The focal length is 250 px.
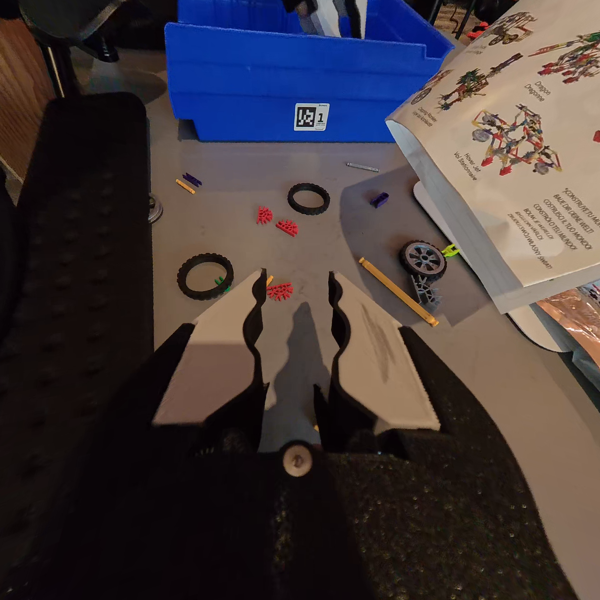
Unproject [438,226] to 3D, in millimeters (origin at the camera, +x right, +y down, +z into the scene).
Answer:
(150, -79, 272)

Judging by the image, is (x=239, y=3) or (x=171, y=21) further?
(x=171, y=21)

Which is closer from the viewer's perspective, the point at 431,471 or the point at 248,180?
the point at 431,471

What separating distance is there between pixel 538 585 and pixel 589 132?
0.167 m

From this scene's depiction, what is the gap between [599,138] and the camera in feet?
0.361

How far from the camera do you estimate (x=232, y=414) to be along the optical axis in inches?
2.59

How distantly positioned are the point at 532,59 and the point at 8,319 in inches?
13.43

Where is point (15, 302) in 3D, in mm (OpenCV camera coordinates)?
(-188, 2, 166)

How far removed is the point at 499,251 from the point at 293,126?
28.7 cm

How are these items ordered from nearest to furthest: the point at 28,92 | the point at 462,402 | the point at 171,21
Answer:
the point at 462,402 → the point at 171,21 → the point at 28,92

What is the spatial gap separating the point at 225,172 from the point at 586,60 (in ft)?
0.907

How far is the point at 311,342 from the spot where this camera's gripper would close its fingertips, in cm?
6.5

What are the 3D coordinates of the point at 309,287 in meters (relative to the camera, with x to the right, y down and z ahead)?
(0.008, -0.011, 0.221)

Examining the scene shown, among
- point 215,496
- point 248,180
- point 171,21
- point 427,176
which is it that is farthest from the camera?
point 171,21

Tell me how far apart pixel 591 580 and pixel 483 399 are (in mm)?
100

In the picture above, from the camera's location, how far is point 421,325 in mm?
214

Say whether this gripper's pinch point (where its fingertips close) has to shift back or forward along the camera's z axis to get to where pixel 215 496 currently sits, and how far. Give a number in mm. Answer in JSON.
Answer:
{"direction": "back", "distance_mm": 106}

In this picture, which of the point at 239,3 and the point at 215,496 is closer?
the point at 215,496

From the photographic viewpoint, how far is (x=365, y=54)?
250 mm

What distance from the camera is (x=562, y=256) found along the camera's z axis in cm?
10.5

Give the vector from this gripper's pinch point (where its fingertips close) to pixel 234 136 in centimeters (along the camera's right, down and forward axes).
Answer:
(-8.0, -18.4, 15.3)

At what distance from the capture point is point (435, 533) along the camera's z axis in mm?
42

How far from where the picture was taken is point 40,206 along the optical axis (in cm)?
20.5

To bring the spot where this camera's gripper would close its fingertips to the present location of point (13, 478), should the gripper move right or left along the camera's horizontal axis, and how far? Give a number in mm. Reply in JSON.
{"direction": "left", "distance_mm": 140}

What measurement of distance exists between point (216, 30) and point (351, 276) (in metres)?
0.243

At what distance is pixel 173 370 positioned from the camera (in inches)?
2.96

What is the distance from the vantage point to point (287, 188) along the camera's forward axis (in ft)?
0.923
